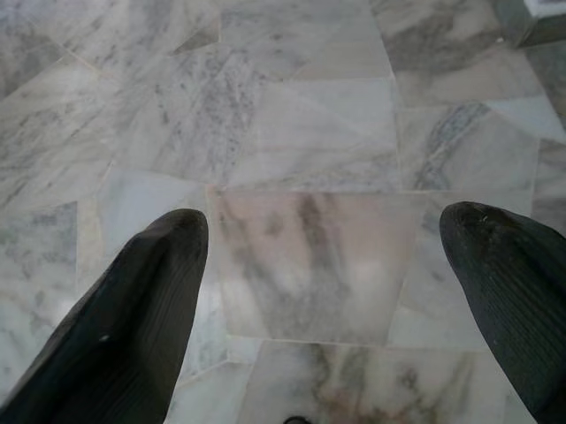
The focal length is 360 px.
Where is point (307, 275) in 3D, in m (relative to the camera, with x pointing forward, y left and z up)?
(0.733, -0.046, -0.133)

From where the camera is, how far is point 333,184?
80.9cm

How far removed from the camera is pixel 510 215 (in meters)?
0.079

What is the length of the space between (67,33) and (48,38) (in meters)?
0.060

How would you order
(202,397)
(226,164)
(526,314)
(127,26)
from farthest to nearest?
(127,26) > (226,164) > (202,397) > (526,314)

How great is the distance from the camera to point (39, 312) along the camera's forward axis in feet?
2.540

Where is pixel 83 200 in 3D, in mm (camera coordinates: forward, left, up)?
(862, 484, 24)

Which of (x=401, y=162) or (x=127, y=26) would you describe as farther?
(x=127, y=26)

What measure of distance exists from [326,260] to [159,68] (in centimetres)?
69.6

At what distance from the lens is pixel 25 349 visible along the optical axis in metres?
0.746

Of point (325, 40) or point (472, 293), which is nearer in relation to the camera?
point (472, 293)

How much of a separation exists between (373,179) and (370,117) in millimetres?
164

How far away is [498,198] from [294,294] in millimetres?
494

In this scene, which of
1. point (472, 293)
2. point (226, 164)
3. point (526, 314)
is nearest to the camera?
point (526, 314)

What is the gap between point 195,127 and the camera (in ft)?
2.953

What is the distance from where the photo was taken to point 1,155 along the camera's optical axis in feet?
3.078

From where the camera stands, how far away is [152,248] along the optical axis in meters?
0.070

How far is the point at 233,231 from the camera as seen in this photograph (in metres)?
0.787

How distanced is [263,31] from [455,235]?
1029mm

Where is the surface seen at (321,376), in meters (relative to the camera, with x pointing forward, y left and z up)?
(0.663, -0.068, -0.308)

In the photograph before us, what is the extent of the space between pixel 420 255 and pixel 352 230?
145mm

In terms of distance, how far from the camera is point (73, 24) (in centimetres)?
108.9

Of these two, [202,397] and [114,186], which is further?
[114,186]
